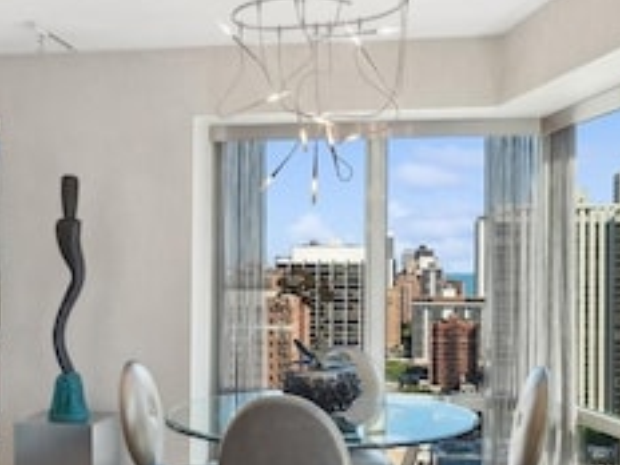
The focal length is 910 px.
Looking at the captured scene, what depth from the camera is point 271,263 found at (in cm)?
582

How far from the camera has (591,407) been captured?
198 inches

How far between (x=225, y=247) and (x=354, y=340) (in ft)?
3.33

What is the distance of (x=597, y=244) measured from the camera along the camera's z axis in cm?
494

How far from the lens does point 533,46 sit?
471 cm

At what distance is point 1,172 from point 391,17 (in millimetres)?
2607

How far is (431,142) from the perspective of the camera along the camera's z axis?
5690 mm

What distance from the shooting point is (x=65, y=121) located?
5579 millimetres

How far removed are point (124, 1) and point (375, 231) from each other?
2.14m

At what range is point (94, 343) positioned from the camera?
5495 mm

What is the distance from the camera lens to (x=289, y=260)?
230 inches

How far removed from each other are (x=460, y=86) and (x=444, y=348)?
166 cm

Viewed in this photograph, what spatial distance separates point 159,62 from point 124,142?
529mm

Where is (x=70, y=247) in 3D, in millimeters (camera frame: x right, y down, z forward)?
(-1371, 87, 5199)

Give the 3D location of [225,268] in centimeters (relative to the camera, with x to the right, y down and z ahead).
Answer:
(-54, 23, 578)

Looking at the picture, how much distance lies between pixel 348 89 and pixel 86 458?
260 cm

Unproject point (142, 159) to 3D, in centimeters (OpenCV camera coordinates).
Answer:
(-101, -44, 549)

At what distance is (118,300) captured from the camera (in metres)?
5.48
